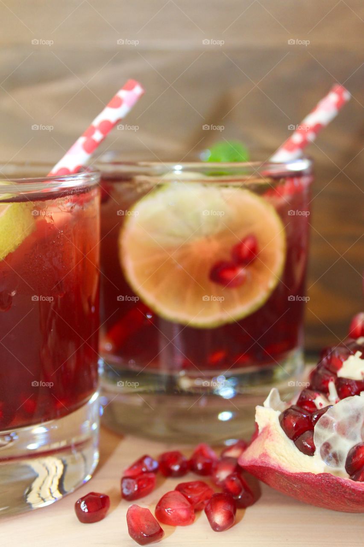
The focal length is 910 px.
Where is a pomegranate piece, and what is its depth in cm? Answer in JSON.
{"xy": [175, 510], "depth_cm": 26.7}
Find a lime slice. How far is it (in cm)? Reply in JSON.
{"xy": [195, 248], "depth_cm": 30.6}
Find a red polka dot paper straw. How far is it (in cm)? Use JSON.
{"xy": [99, 129], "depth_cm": 29.5}
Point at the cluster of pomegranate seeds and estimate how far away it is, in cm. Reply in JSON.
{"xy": [236, 263], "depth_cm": 30.8}
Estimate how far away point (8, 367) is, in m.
0.266
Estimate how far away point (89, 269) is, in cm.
28.8
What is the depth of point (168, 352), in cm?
31.3
